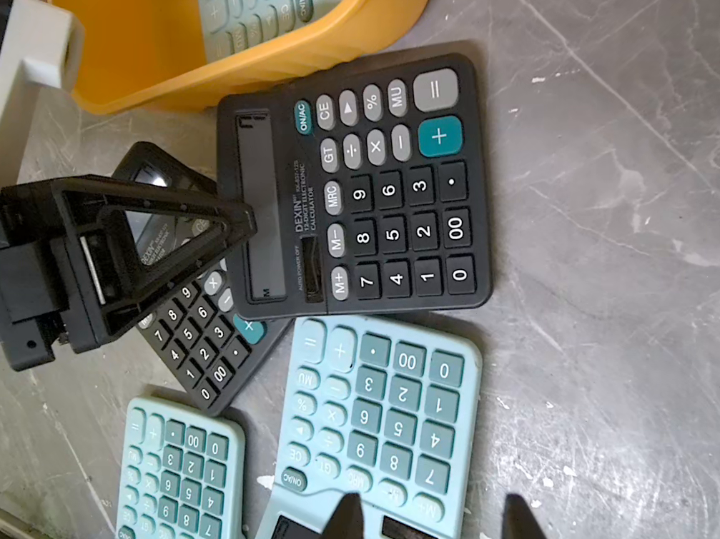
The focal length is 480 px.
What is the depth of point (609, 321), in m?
0.230
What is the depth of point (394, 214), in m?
0.255
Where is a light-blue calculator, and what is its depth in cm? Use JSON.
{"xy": [382, 390], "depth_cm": 26.7}
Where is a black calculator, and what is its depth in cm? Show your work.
Pixel: (348, 151)
Edge pixels: (219, 193), (485, 176)
Size in pixels = √((485 − 219)² + (193 − 176)²) = 267 px
Actual size ≈ 15.1 cm
Distance from the camera = focal length × actual size / size in pixels = 480 × 15.1 / 267 = 27.1 cm
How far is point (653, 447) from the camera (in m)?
0.224
